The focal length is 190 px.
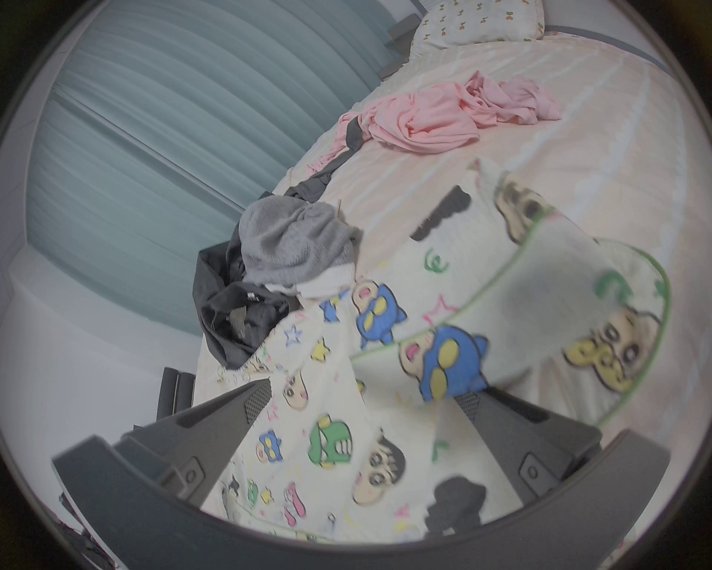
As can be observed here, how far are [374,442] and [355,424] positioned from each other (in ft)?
0.072

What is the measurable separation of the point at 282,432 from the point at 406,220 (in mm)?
272

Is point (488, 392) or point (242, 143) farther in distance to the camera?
point (242, 143)

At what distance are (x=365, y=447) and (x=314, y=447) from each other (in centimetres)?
5.3

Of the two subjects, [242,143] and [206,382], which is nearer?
[206,382]

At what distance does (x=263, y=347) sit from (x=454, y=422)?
0.219m

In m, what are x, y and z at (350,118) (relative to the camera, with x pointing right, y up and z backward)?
(-0.013, 0.407, -0.380)

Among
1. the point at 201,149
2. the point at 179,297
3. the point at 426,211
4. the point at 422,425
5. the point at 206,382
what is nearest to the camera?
the point at 422,425

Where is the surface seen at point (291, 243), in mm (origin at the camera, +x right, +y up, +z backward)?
(-81, 53, -235)

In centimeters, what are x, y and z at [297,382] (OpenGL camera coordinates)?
(-6.2, -10.5, -19.1)

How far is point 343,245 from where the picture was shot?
212 mm

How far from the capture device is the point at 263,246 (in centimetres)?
23.7

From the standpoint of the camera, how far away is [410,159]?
0.777 ft

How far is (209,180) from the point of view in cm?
97.8

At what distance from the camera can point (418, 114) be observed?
183 mm

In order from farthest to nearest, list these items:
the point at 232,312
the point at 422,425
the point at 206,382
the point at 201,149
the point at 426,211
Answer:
the point at 201,149 → the point at 206,382 → the point at 232,312 → the point at 426,211 → the point at 422,425

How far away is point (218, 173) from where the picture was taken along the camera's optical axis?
3.202 ft

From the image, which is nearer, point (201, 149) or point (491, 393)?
point (491, 393)

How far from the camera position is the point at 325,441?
0.441 feet

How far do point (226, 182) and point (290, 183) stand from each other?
2.516 feet

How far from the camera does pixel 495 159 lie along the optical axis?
0.146m

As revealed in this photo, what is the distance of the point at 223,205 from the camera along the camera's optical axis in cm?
112.1

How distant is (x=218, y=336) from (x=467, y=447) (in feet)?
0.969
